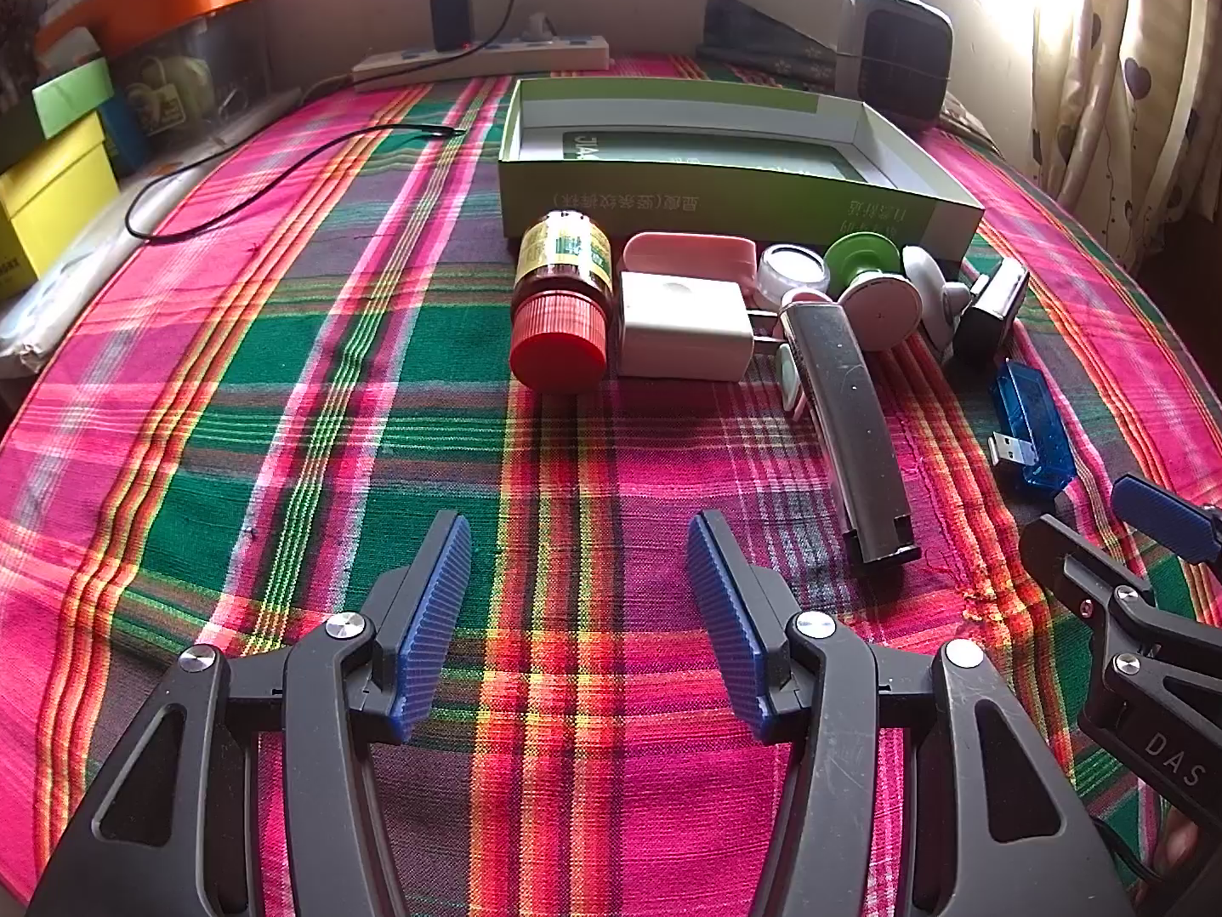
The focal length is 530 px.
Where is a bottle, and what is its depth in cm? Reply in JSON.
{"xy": [561, 288], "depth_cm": 14.9}
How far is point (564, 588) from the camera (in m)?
0.116
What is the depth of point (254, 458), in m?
0.140
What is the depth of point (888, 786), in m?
0.079
